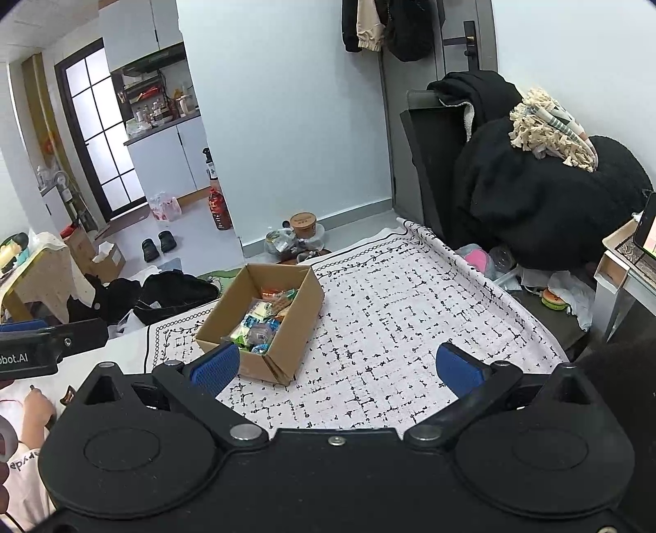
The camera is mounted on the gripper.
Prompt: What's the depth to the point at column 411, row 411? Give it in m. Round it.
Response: 0.41 m.

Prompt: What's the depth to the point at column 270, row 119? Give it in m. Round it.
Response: 1.35 m.

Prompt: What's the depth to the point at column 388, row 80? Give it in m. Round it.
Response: 1.36 m.

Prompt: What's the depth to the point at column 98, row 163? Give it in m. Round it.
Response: 2.33 m.

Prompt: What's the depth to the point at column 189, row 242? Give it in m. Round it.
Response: 1.93 m.

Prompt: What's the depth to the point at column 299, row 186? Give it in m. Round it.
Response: 1.60 m.

